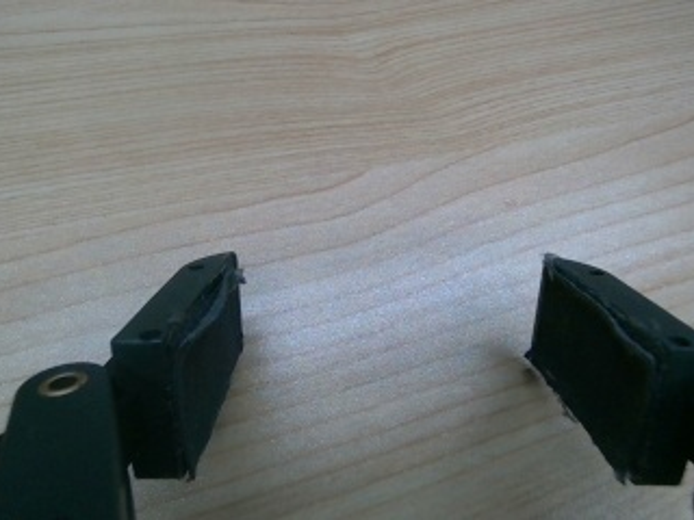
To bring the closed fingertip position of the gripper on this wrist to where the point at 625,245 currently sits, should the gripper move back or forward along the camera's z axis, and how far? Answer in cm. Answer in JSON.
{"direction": "forward", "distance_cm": 2.0}

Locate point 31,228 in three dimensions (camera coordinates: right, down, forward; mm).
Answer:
(-81, -8, 118)

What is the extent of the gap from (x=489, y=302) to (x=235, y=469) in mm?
73

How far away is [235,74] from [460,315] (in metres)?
0.104

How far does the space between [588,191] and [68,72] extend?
165mm

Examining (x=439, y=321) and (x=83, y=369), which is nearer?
(x=83, y=369)

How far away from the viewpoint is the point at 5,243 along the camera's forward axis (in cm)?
11.6

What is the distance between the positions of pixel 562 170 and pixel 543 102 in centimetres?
2.9

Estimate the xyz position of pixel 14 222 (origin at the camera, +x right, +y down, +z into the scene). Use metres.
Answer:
(-0.086, -0.010, 0.119)

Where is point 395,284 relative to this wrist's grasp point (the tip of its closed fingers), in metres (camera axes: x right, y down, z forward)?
(0.003, 0.000, 0.009)

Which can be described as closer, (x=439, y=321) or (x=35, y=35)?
(x=439, y=321)

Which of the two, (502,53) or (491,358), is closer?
(491,358)

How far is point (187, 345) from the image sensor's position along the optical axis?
0.220 ft

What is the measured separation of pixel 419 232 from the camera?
128 millimetres

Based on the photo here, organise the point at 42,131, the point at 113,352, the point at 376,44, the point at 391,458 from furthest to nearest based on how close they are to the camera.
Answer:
the point at 376,44 → the point at 42,131 → the point at 391,458 → the point at 113,352

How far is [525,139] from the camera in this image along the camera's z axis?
0.149m

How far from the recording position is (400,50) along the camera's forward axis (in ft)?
0.540

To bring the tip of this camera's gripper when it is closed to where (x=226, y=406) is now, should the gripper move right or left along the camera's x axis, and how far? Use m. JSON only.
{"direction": "left", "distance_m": 0.036}

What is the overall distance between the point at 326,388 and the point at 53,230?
0.081m

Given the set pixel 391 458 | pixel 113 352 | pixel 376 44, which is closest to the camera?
pixel 113 352

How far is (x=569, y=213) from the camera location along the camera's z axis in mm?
136

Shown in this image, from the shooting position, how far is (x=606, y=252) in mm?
131

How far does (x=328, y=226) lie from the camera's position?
0.127 m

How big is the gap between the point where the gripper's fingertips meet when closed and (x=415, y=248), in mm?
19

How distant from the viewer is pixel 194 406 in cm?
6.9

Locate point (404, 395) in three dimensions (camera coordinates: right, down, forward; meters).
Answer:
(0.013, 0.031, 0.109)

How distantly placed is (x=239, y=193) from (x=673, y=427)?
10.7 cm
